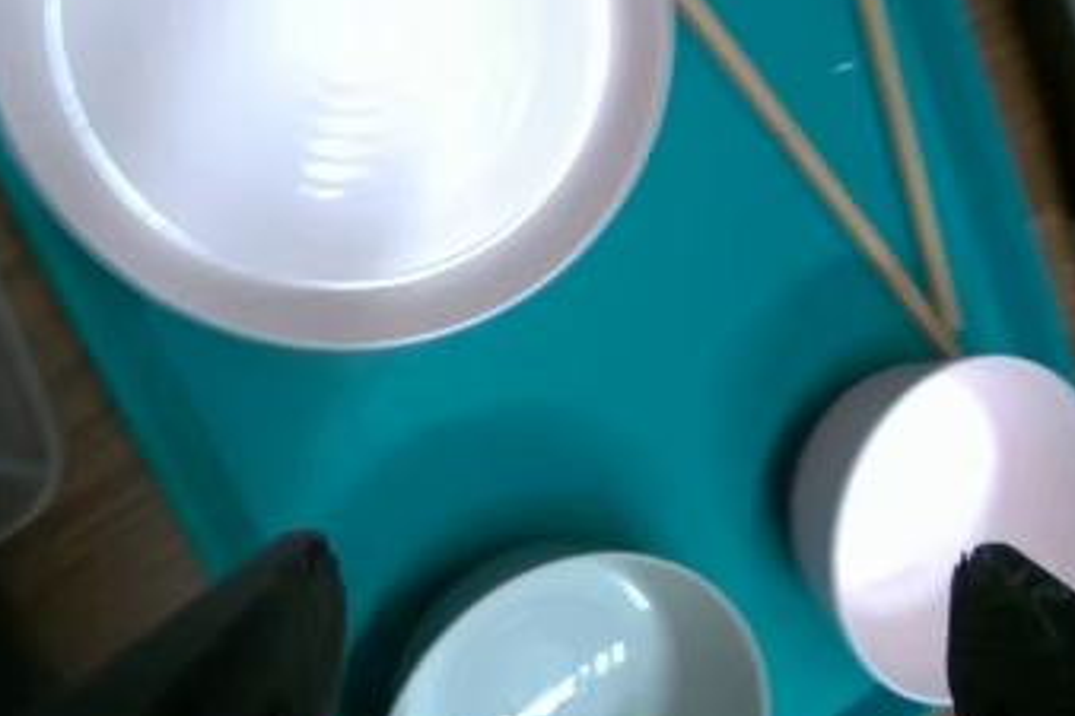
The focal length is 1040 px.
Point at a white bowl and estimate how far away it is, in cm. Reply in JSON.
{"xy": [589, 682], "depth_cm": 34.3}
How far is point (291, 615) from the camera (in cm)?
8.3
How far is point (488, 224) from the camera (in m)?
0.320
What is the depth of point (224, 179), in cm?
28.9
